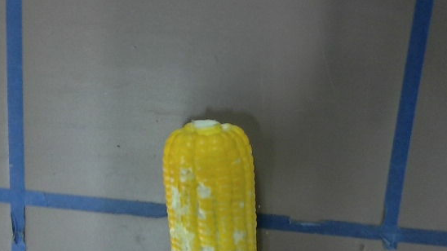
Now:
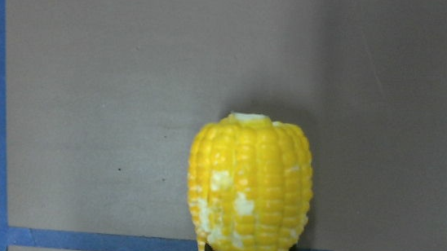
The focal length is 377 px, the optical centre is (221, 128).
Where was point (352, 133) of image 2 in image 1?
[309, 123]
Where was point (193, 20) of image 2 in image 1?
[182, 25]
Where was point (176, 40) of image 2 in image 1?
[167, 41]
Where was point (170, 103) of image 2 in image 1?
[161, 93]
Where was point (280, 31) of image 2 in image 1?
[254, 37]
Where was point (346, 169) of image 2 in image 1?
[302, 152]
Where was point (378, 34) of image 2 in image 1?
[334, 43]
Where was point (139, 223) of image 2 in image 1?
[134, 190]
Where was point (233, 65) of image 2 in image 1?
[214, 64]
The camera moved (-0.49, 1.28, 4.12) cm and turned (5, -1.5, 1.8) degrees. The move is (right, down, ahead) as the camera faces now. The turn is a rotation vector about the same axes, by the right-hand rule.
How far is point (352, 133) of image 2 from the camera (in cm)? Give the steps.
Match in image 1: (309, 123)
Lens distortion: small
Corrected for the turn = (309, 123) rotated by (-5, 1.5, -1.8) degrees = (320, 153)
Shift in x = 320 - 352 = -32 px
Pixels from centre = 320 - 221 = 99 px
Depth = (focal length * move right - pixels from centre * move ahead) / shift = (377 * (-0.49) - 99 * 4.12) / (-32) = (-184.73 - 407.88) / (-32) = -592.61 / (-32) = 18.5 cm
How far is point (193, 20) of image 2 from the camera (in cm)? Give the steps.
Match in image 1: (182, 25)
Lens distortion: small
Corrected for the turn = (182, 25) rotated by (-5, 1.5, -1.8) degrees = (190, 61)
Shift in y = 61 - 20 = 41 px
Pixels from centre = 61 - 128 = -67 px
Depth = (focal length * move down - pixels from centre * move ahead) / shift = (377 * 1.28 - (-67) * 4.12) / 41 = (482.56 - (-276.04)) / 41 = 758.6 / 41 = 18.5 cm
